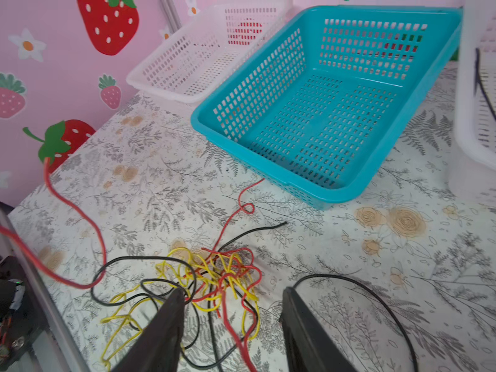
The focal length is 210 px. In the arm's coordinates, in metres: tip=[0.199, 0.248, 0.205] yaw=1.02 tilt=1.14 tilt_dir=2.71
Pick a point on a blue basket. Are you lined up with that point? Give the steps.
Blue basket: pixel (312, 110)
Spot straight below the gripper: (275, 333)
Gap right in the picture ≈ 0.119 m
Gap up in the picture ≈ 0.335 m
Picture right, in the arm's axes = (cos(yaw), sin(yaw)) = (cos(1.02), sin(1.02)) = (0.523, 0.852)
Picture up, in the arm's axes = (-sin(yaw), cos(yaw)) = (-0.852, 0.523)
Move = gap right · picture right + gap up · picture up = 0.119 · (0.523, 0.852) + 0.335 · (-0.852, 0.523) = (-0.223, 0.277) m
Target = tip + move = (0.199, 0.248) + (-0.223, 0.277) = (-0.024, 0.525) m
Length of the move = √((-0.223)² + 0.277²) = 0.356 m
Lined up (within 0.02 m)? 0.356 ≥ 0.02, so no
